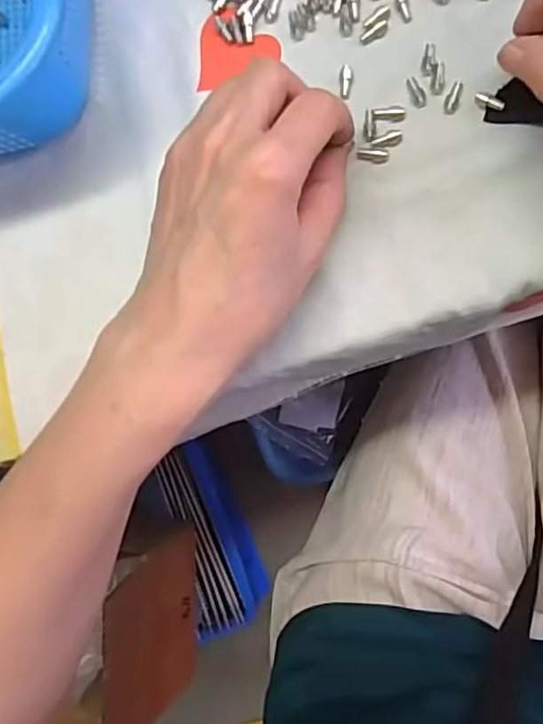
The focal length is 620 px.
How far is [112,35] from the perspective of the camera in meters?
0.29

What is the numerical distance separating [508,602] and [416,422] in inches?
5.21

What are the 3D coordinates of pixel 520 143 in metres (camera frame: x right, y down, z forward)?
(0.102, -0.089, 0.240)

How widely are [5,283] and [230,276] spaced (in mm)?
137

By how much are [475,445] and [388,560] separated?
108 mm

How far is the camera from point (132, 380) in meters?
0.22

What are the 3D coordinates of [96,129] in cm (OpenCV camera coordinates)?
(-8.0, -10.8, 28.9)

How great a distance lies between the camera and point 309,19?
0.27m

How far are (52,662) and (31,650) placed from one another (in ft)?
0.04

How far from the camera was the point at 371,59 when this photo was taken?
0.854 feet

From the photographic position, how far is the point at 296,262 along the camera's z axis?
0.23 meters

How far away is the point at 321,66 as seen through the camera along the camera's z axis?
26.4cm

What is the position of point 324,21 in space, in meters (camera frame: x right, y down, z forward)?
(0.024, -0.152, 0.265)

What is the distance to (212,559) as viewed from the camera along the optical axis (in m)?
0.96

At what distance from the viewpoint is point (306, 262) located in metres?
0.23

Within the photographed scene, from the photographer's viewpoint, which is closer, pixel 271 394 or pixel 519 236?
pixel 519 236

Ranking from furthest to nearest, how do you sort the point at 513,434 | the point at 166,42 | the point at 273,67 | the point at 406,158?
the point at 513,434
the point at 166,42
the point at 406,158
the point at 273,67

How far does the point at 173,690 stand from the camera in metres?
0.77

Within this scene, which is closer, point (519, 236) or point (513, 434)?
point (519, 236)

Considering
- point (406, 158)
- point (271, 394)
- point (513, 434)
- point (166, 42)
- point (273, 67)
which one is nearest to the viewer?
point (273, 67)

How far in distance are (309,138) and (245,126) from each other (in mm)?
22

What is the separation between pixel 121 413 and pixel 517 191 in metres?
0.17

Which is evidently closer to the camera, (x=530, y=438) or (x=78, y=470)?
(x=78, y=470)
